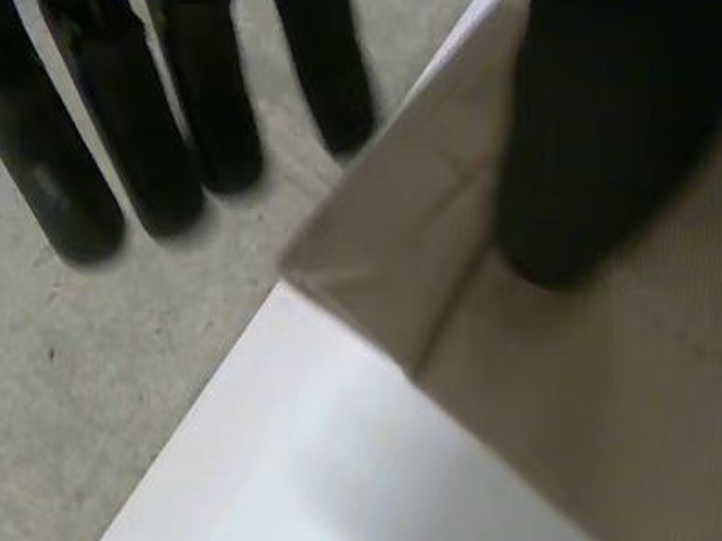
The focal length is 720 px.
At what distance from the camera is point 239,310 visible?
51.4 cm

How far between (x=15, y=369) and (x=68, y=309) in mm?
52

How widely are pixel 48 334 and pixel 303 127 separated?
235 millimetres

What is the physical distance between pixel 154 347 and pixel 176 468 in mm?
89

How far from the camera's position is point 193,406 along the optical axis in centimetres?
49.3

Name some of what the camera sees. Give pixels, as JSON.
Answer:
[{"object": "shorts", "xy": [655, 435]}]

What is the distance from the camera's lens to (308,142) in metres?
0.54

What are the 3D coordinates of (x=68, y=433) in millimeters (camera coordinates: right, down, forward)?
(-196, 110, 464)

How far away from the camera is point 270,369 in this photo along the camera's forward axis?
43.1cm

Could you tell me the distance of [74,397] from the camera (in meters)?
0.47

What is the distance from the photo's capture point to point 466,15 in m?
0.59

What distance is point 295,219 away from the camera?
53.3 cm

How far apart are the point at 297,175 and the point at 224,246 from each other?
0.08m

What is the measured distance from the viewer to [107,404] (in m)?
0.47

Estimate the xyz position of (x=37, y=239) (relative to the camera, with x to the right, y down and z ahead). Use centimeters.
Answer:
(-21.4, -2.1, 45.7)
